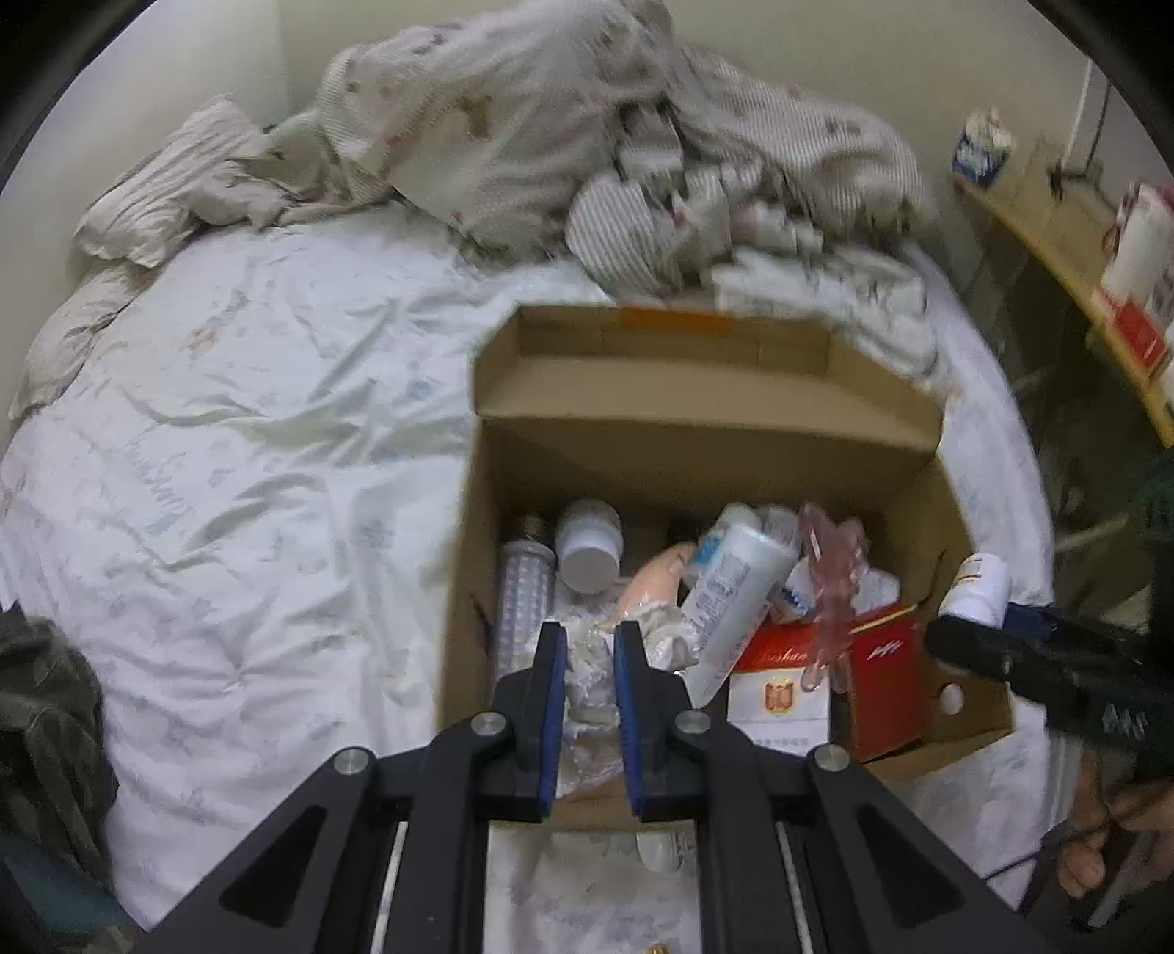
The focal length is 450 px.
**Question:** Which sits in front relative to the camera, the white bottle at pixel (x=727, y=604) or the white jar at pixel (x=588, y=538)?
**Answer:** the white bottle

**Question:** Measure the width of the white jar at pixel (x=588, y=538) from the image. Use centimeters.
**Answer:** ~3.6 centimeters

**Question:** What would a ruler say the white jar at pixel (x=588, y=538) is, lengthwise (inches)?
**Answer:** ~2.2 inches

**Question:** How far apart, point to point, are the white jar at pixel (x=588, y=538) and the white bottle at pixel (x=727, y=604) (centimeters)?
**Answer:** ~8.3 centimeters

